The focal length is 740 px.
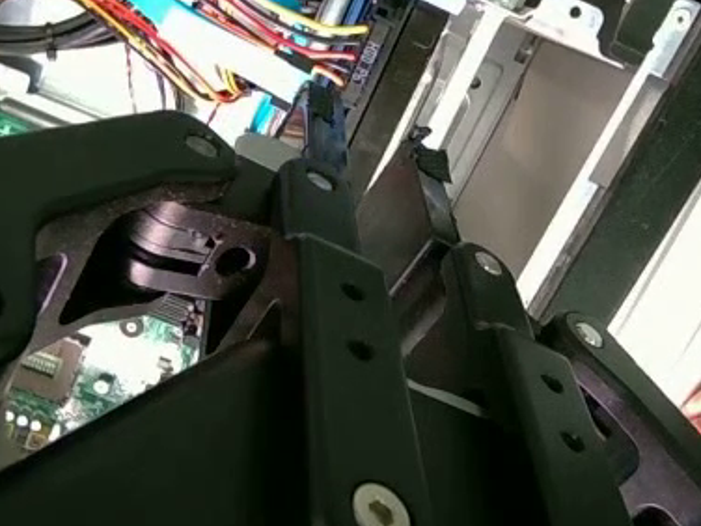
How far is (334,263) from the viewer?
0.096 meters

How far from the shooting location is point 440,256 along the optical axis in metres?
0.131

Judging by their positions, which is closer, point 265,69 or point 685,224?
point 265,69

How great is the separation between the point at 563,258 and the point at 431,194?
76mm

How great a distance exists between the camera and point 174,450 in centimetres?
7.0

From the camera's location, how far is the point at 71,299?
0.326 ft

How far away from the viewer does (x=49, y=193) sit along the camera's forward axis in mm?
84

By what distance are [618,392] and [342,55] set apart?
11.3 centimetres

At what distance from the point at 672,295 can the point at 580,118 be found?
20.5 centimetres

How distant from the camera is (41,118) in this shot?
344 mm

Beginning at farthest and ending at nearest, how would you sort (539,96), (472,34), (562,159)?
(539,96), (562,159), (472,34)

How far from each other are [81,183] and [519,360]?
0.060m

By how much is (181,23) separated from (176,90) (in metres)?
0.160

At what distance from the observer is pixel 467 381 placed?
105 millimetres

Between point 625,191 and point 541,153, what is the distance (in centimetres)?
8.5

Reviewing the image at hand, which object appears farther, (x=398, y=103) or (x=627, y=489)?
(x=398, y=103)

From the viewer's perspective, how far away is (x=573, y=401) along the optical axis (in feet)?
0.312

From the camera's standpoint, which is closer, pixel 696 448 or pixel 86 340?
pixel 696 448

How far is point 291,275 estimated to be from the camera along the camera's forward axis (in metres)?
0.095

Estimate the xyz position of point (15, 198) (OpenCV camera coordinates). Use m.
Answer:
(-0.037, -0.007, 0.080)

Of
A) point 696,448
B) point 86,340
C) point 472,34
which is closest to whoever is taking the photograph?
point 696,448

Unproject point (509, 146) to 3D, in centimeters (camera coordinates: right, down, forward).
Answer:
(6.9, -5.1, 32.1)

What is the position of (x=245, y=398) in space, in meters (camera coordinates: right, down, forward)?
(-0.011, 0.014, 0.080)
